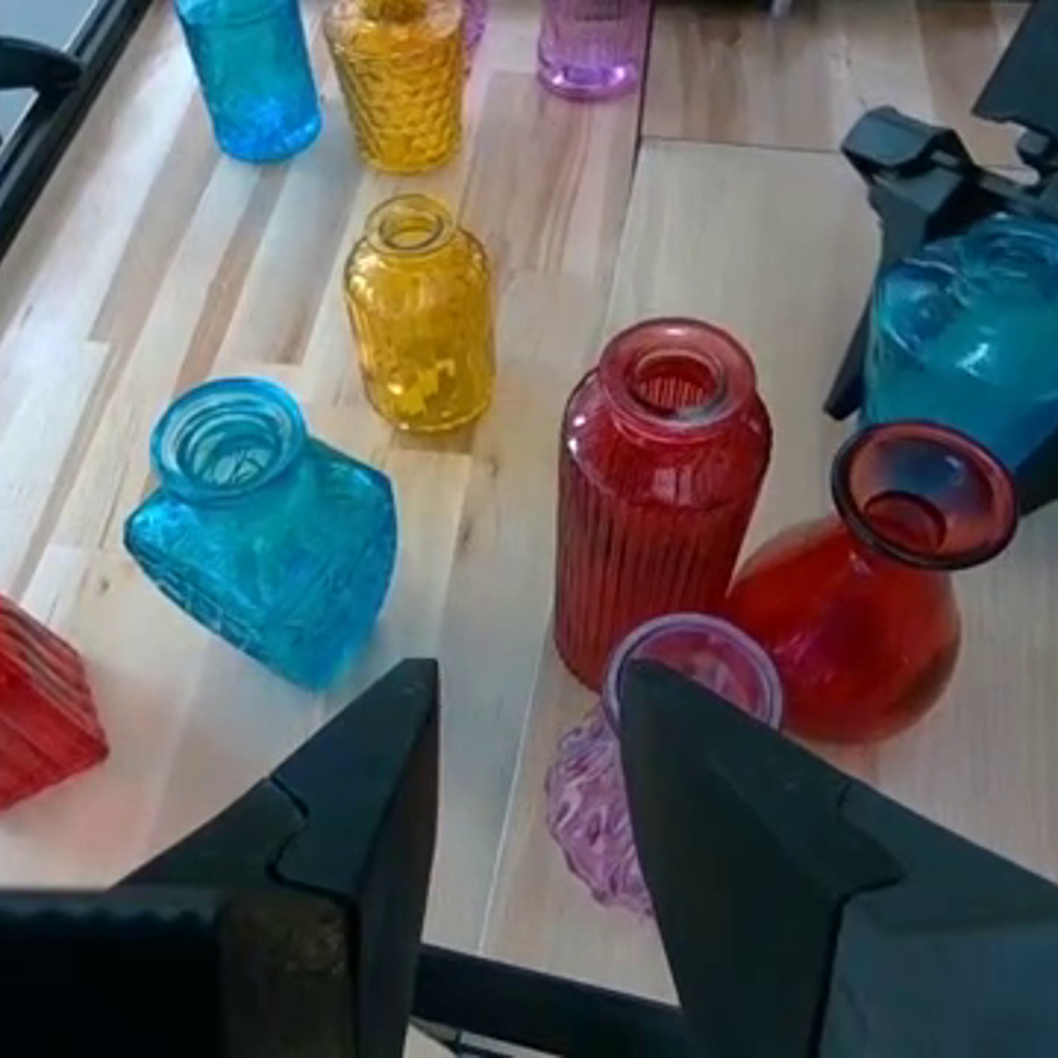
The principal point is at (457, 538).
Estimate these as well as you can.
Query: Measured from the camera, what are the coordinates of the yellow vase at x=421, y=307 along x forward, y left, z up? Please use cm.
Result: (37.2, 1.3, 9.0)
